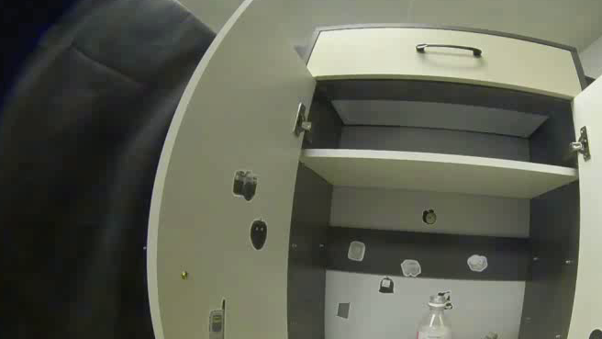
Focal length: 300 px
Is pixel <485, 61> less than 21 centimeters from the camera? Return a boolean.
Answer:
False
pixel <267, 325> further than 20 centimeters from cam
Return a boolean.
Answer:
True
Given pixel <292, 140> and pixel <356, 214>, return the one closer to the camera.
Answer:
Pixel <292, 140>
Range to pixel <468, 219>? (Unit: centimetres)
Answer:
About 56.6 centimeters
What's the 3D distance pixel <356, 214> to pixel <267, 325>? (Unit: centimetres)
Answer:
About 38.6 centimeters
What's the distance between pixel <534, 260> and pixel <292, 140>? (Unit: centimetres)
Answer:
About 56.1 centimeters
Camera distance of pixel <558, 324>? (Unit: centimetres)
Answer:
About 27.1 centimeters
Depth of pixel <534, 260> from the viewer? (Unit: centimetres)
Answer:
About 44.3 centimeters
